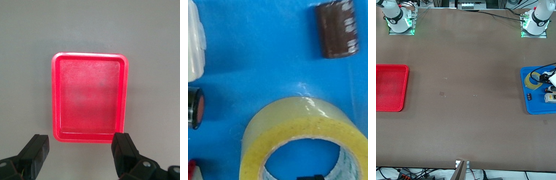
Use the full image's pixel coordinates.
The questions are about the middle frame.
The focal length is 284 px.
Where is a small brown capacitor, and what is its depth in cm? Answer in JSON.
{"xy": [339, 28], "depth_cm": 21.2}
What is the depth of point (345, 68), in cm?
24.6
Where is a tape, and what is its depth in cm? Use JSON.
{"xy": [309, 165], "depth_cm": 27.3}
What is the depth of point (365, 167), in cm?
22.5
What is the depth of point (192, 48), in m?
0.190
